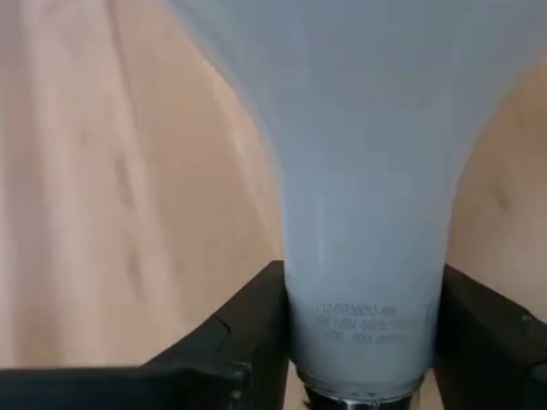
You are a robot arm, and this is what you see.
(1) How far apart are the fingertips and the bulb near column 361, row 161? Use mm. Return JSON.
Solution: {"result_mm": 48}
